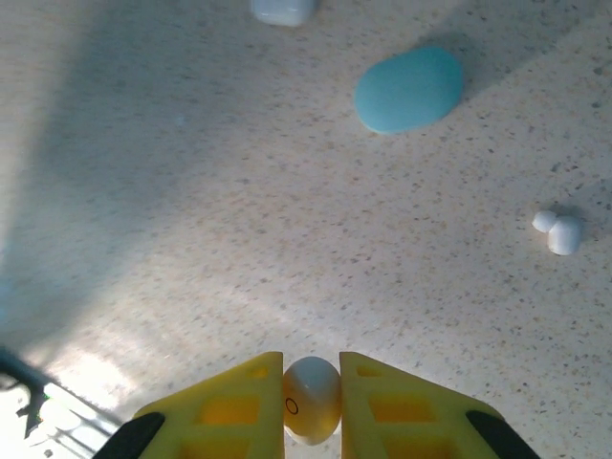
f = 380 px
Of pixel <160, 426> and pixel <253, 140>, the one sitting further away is pixel <253, 140>.
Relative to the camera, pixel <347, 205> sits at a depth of 25.0 cm.
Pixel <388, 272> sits 24.7 cm from the camera.
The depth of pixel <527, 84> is 20.7 cm.
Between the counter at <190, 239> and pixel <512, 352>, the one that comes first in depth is pixel <512, 352>.
